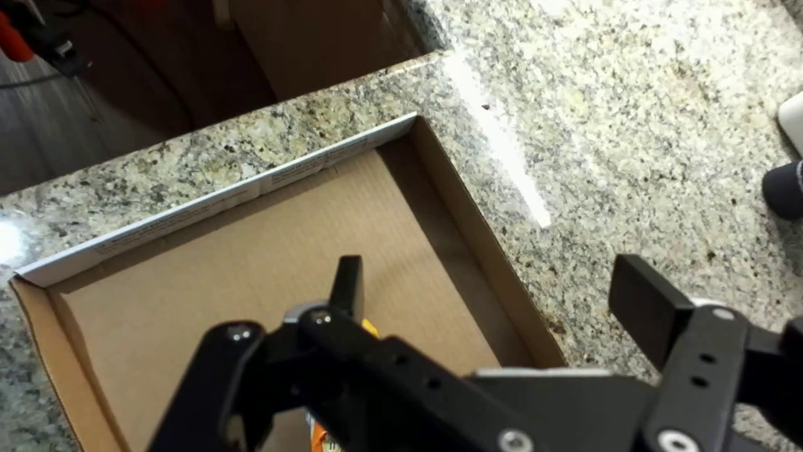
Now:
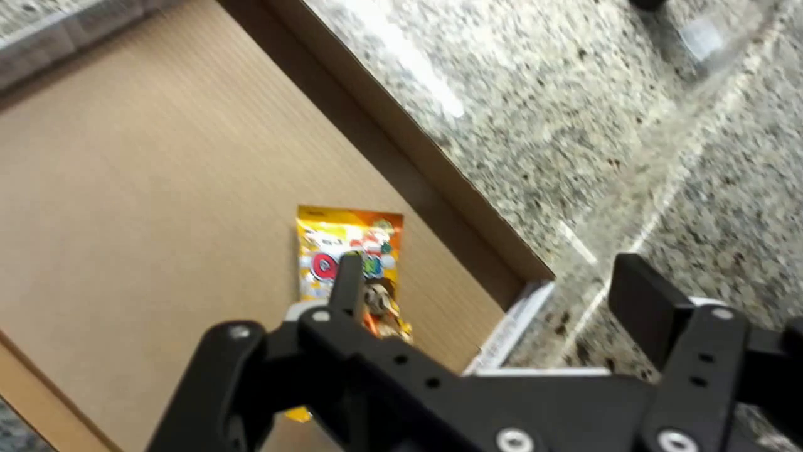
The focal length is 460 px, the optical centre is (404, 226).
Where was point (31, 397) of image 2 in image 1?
out of view
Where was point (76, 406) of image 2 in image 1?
out of view
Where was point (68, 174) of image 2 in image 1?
[222, 310]
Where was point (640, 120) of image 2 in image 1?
hidden
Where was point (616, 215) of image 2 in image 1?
out of view
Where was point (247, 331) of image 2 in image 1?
on the gripper
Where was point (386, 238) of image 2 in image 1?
hidden
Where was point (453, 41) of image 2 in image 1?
[588, 230]
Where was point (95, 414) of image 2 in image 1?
out of view
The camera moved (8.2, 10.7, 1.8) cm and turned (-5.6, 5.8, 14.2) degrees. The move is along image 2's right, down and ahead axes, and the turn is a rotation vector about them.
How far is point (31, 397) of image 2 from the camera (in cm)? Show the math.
Match in image 1: out of view, so can't triangulate
Depth by eye ≈ 29.1 cm
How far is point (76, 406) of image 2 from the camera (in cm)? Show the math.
Match in image 1: out of view, so can't triangulate
Depth by eye ≈ 30.0 cm
